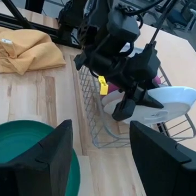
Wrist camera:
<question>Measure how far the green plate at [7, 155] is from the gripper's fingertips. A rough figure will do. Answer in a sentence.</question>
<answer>The green plate at [7, 155] is located 38 centimetres from the end effector's fingertips.</answer>
